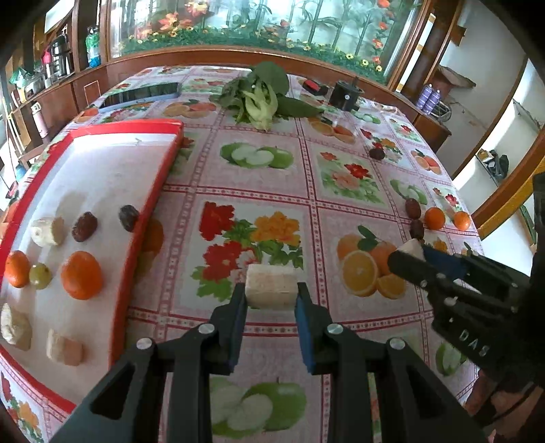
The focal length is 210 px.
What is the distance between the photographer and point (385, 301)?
16.8 centimetres

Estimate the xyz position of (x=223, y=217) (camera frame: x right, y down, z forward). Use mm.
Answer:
(-40, -15, 180)

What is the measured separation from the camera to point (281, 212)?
0.20m

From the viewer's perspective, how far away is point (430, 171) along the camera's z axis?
0.33 m

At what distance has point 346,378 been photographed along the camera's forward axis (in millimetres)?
52

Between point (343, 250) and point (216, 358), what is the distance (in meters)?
0.15

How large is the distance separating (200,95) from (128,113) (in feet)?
0.45

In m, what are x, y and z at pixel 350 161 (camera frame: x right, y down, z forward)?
(0.115, -0.104, 0.270)

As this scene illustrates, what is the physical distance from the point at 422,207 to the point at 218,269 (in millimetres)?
302

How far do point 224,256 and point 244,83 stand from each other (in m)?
0.27

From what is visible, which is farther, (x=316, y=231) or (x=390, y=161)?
(x=390, y=161)

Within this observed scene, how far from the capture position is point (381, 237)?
20.7 centimetres

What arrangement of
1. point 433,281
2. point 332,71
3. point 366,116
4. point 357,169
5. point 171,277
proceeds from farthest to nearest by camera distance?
point 332,71
point 366,116
point 357,169
point 171,277
point 433,281

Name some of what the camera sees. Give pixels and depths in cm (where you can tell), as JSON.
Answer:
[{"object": "red tray", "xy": [150, 204], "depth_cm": 14.5}, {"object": "green grape", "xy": [40, 275]}, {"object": "pale banana chunk", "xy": [271, 287], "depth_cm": 10.5}]

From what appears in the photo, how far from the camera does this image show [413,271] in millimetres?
116

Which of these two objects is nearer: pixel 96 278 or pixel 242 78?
pixel 96 278

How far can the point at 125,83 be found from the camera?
31.6 cm

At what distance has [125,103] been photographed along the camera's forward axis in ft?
0.84
